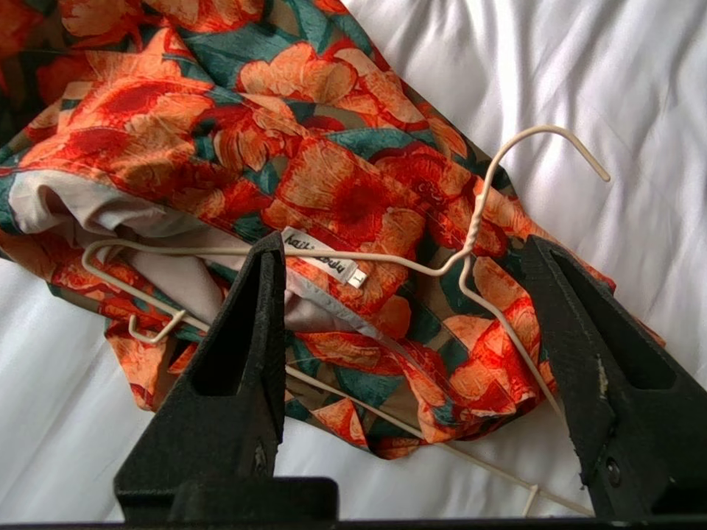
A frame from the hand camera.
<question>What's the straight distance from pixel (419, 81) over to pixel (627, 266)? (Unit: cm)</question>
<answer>I get 20.6 cm.</answer>
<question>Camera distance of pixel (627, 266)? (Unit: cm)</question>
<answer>Approximately 34.3 cm.</answer>
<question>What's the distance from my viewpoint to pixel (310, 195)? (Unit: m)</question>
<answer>Maybe 0.282 m.</answer>
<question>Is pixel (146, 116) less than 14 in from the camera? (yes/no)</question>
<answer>yes</answer>
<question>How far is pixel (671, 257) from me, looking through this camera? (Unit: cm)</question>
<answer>It's about 34.5 cm away.</answer>
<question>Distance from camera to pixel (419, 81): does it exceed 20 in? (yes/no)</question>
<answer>no</answer>
